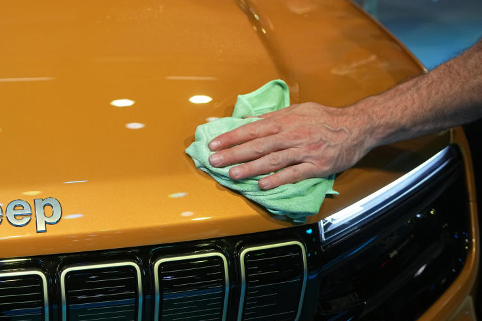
[INFO] depth to the jeep badge seen at (12,214): 1.10 metres.
[INFO] more distant: point (130,299) or point (456,183): Point (456,183).
[INFO] range to the green microfiber cloth seen at (249,187): 1.17 metres.
[INFO] distance from the green microfiber cloth seen at (249,187) to point (130,299): 0.20 metres.
[INFO] depth at point (305,42): 1.40 metres.
[INFO] point (365,161) camera depth: 1.30 metres.
[INFO] true distance the jeep badge seen at (12,214) to point (365,161): 0.50 metres.
